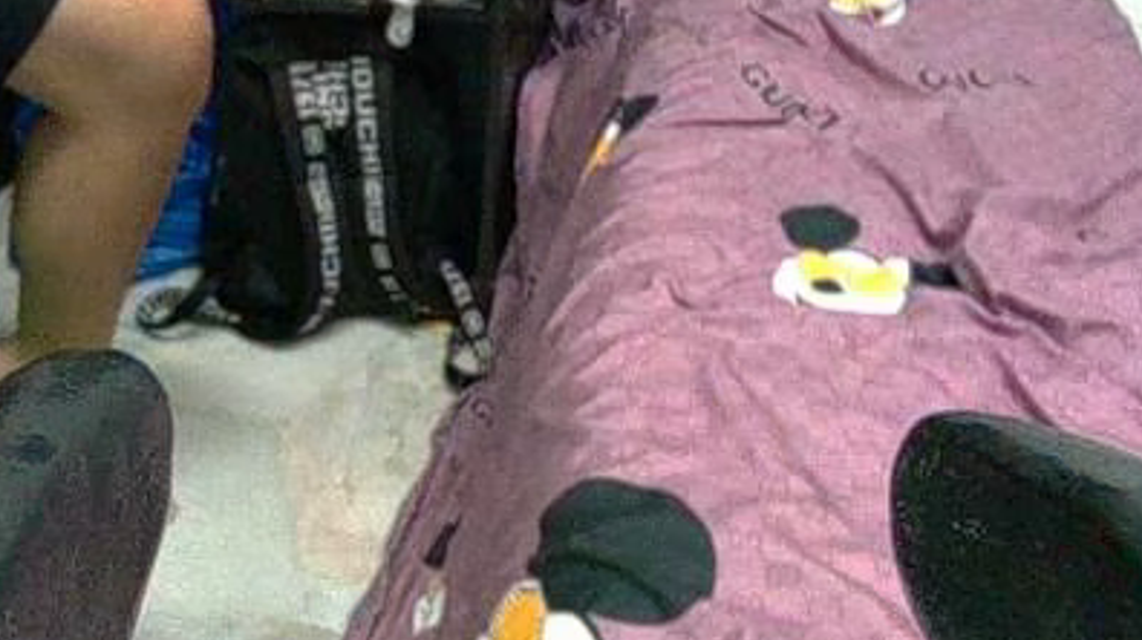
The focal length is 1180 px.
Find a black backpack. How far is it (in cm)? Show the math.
Position in the image: (333, 217)
Edges: (315, 330), (364, 22)
Size in pixels = sqrt((364 - 315)^2 + (330 - 22)^2) = 312 px
Real size: about 34.9 cm
Distance from the camera = focal length * real size / size in pixels = 1180 * 34.9 / 312 = 132.0 cm
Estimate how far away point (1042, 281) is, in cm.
73.6
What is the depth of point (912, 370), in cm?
68.3
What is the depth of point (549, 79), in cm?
128.5
